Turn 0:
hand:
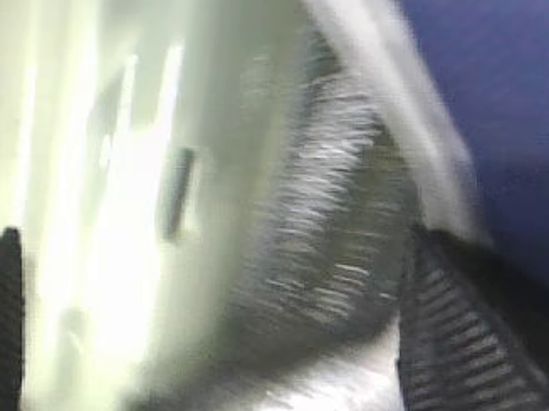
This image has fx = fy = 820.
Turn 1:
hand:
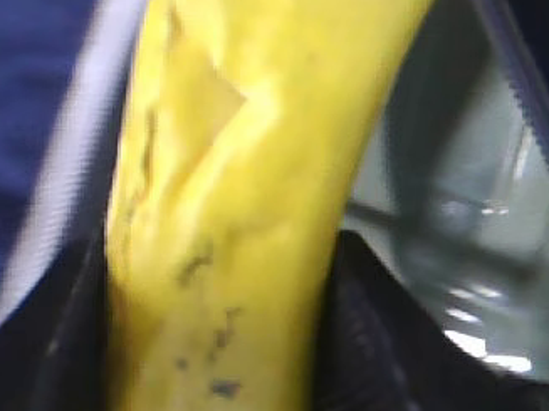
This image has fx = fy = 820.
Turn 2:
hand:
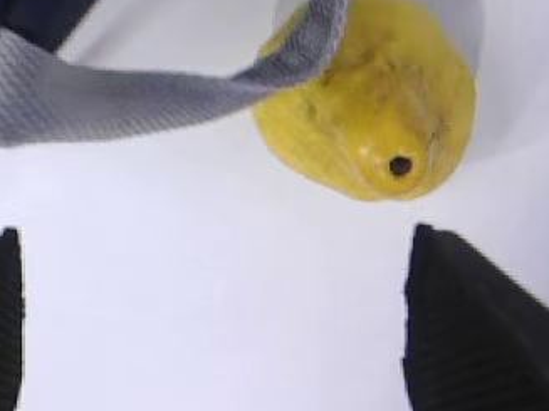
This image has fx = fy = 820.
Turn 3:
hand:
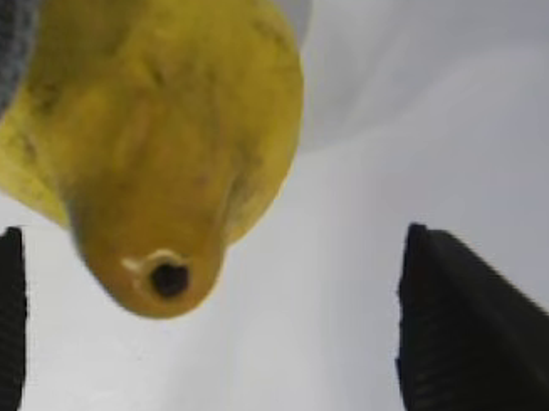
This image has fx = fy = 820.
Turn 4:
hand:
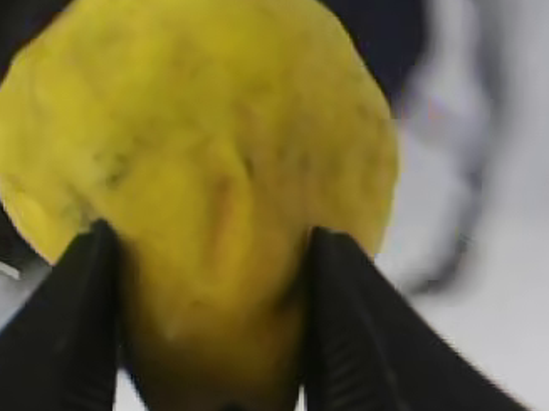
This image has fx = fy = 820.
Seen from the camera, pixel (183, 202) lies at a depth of 0.103 m.
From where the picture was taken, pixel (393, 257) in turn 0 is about 0.152 m away.
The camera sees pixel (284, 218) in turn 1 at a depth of 0.092 m.
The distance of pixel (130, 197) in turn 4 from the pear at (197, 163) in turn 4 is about 0.010 m.
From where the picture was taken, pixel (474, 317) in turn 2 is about 0.097 m away.
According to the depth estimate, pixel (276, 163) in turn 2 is 0.336 m from the camera.
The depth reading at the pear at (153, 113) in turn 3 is 0.127 m.
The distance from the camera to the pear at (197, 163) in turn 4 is 0.104 m.
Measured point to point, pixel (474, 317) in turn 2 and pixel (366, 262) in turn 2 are 0.240 m apart.
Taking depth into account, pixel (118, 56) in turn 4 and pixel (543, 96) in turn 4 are 0.305 m apart.
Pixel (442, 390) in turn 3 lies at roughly 0.107 m from the camera.
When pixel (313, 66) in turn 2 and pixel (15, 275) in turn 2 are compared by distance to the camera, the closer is pixel (15, 275) in turn 2.
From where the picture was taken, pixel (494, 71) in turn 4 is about 0.385 m away.
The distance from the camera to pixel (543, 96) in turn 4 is 0.378 m.
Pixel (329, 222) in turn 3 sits 0.222 m from the camera.
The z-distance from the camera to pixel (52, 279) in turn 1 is 0.101 m.
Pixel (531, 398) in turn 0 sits 0.083 m from the camera.
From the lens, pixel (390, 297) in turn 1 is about 0.099 m away.
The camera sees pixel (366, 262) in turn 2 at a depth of 0.336 m.
